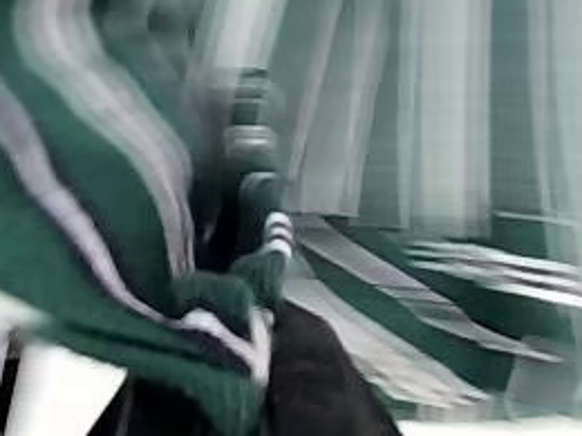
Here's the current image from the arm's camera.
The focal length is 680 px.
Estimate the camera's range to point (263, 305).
70 millimeters
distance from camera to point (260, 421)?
62 millimeters
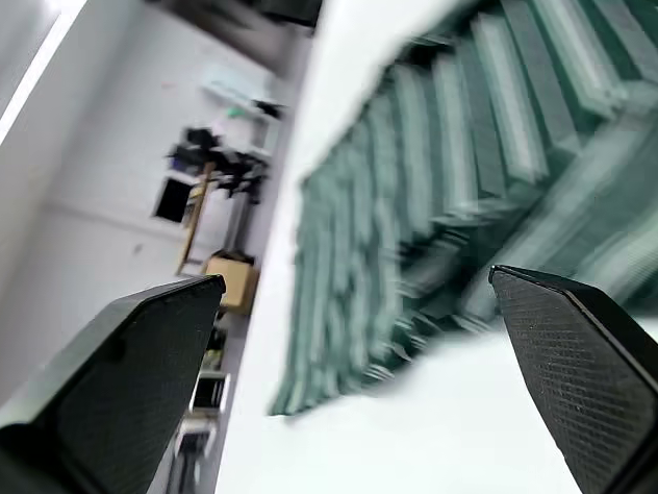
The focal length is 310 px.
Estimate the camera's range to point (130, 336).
60 millimeters
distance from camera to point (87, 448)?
50 millimeters
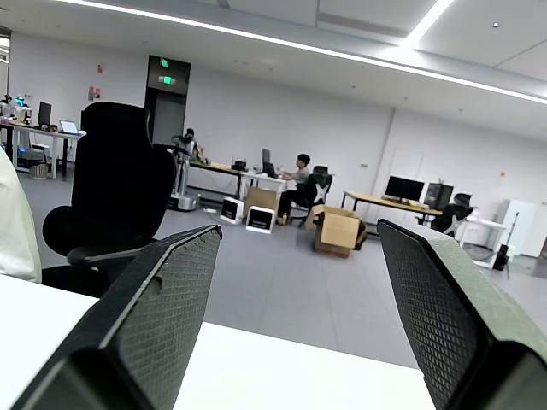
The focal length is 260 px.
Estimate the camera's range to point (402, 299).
79 millimeters
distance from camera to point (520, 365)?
46 millimeters
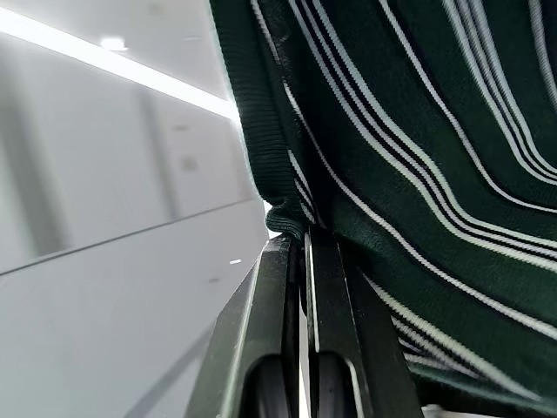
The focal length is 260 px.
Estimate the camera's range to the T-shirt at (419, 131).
103 millimeters
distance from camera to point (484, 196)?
109 millimeters
